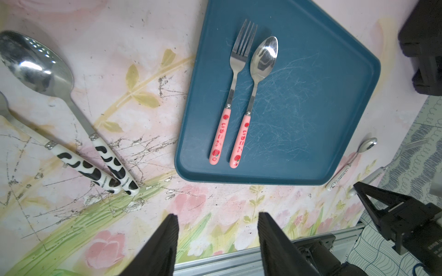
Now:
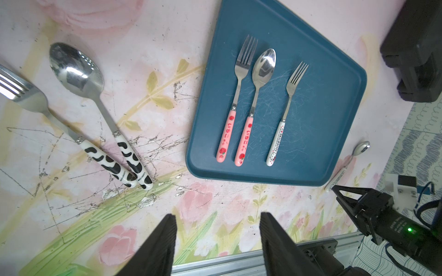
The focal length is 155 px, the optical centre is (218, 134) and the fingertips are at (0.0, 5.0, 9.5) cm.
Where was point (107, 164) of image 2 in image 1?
[85, 171]
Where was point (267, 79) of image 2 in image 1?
[267, 73]
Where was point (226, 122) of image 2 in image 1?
[220, 122]
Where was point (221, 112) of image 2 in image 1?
[214, 110]
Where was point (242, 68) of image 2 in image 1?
[238, 60]
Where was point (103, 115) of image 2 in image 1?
[77, 115]
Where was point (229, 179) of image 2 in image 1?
[223, 182]
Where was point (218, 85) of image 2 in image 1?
[210, 80]
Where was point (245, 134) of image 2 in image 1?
[242, 134]
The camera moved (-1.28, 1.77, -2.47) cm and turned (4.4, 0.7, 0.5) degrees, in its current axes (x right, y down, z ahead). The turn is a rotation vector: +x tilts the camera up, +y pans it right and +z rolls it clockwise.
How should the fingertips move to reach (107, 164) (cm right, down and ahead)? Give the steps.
Same point in image 1: (85, 171)
Lens distortion: small
With the camera's turn undone = (85, 171) rotated by (-4.4, -0.7, -0.5) degrees = (79, 186)
Disparity in x = 79 - 107 = -28 px
Pixels from centre = 79 - 218 = -139 px
Depth = (focal length * move right - pixels from centre * move ahead) / disparity = (155 * (-1.28) - (-139) * (-2.47)) / (-28) = (-198.4 - 343.33) / (-28) = -541.73 / (-28) = 19.3 cm
Right of the camera: about -13.8 cm
Down from the camera: about 3.5 cm
Offset = (right, down, depth) - fingertips = (-13.8, 3.5, 19.3) - (0.0, 5.0, 9.5) = (-13.8, -1.5, 9.8) cm
Would the fingertips close on that exact spot? no
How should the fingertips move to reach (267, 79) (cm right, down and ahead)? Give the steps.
Same point in image 1: (267, 73)
Lens distortion: small
With the camera's turn undone = (267, 73) rotated by (-4.4, -0.7, -0.5) degrees = (263, 86)
Disparity in y = 86 - 79 = 7 px, too small to triangulate
Depth by eye: about 24.9 cm
Right of the camera: about 7.9 cm
Down from the camera: about -8.3 cm
Offset = (right, down, depth) - fingertips = (7.9, -8.3, 24.9) - (0.0, 5.0, 9.5) = (7.9, -13.3, 15.4) cm
Would the fingertips close on that exact spot? no
